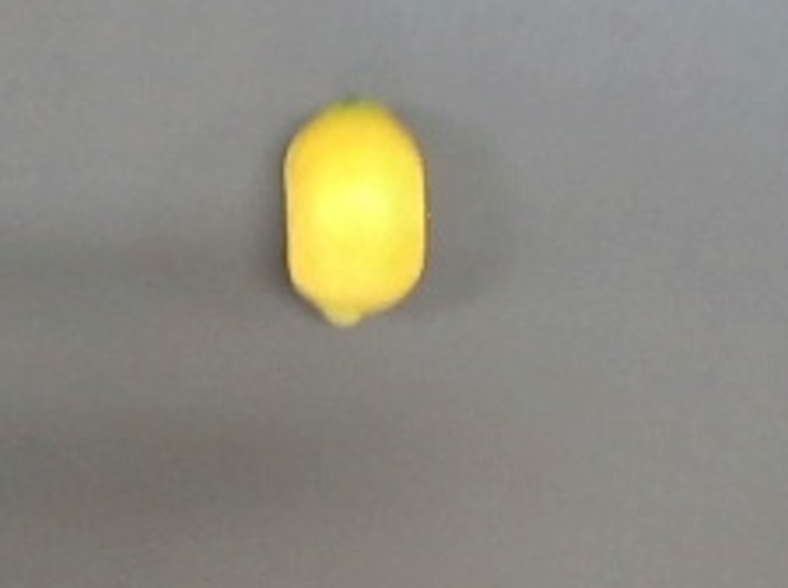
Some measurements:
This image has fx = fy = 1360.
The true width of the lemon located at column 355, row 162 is 6 centimeters.
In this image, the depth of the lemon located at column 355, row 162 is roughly 54 centimeters.
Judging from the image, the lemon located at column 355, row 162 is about 9 centimeters long.
